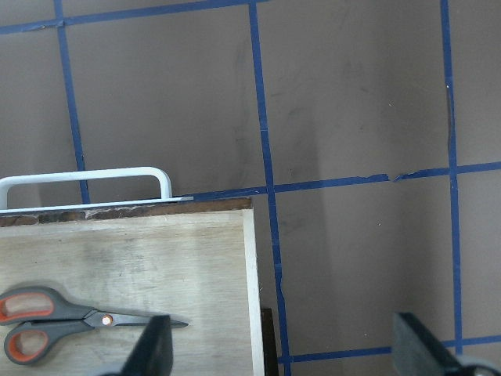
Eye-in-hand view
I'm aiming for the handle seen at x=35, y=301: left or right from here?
Left
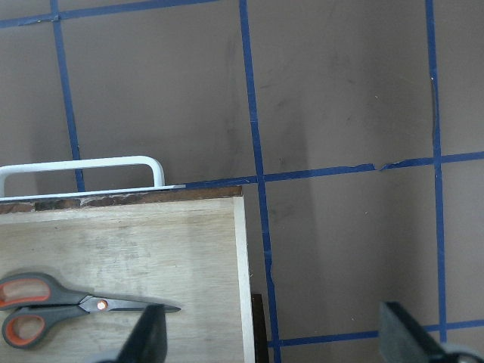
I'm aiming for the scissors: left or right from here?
Left
